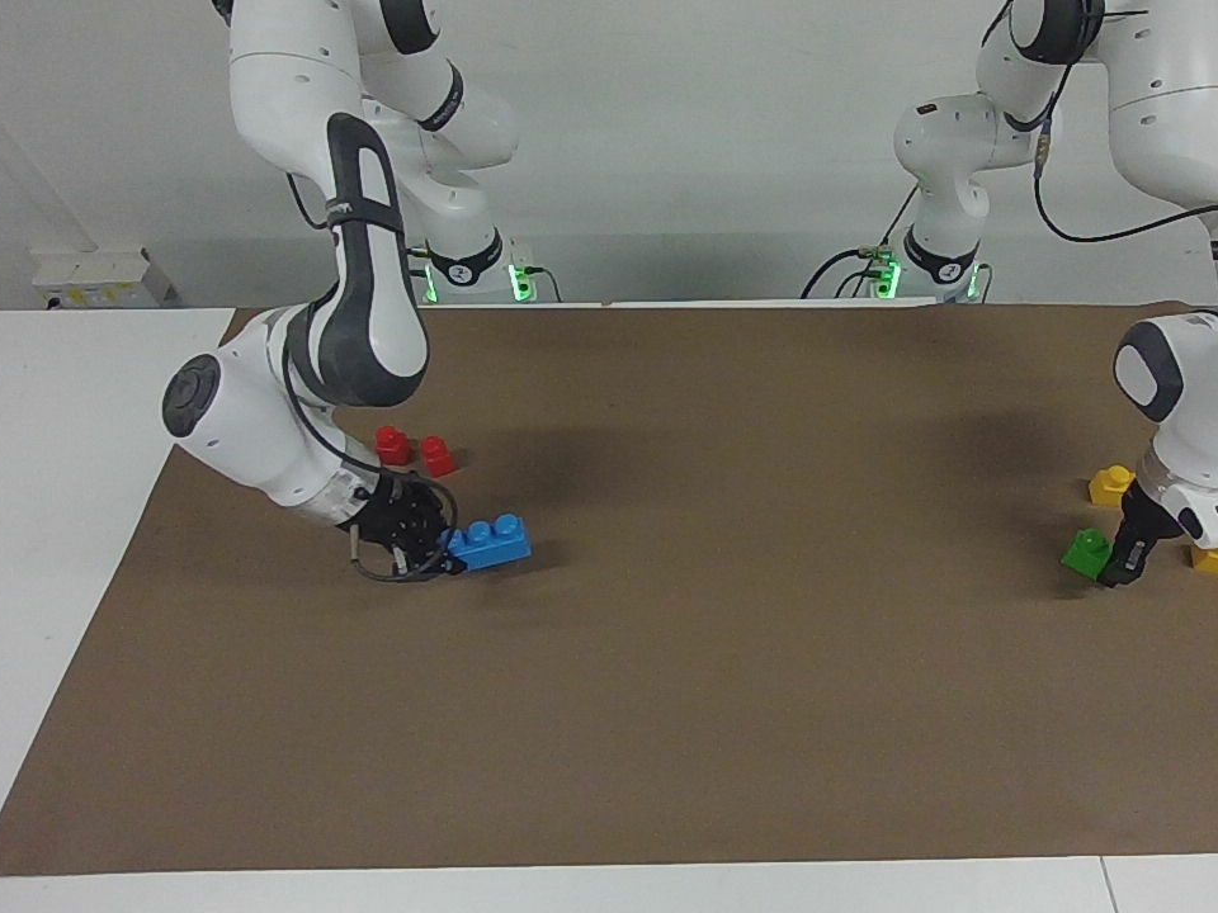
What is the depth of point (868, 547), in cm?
99.6
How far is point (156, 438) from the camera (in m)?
1.072
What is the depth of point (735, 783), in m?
0.829
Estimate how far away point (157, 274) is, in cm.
189.6
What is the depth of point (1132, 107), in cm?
76.1
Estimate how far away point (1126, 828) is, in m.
0.805
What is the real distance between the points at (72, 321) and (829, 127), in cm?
142.6
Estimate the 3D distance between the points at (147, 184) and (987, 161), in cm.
176.7
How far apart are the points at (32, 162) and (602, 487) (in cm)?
160.0
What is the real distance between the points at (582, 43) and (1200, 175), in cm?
118.5
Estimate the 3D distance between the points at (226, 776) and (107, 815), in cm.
11.3
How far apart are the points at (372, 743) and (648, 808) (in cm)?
30.9
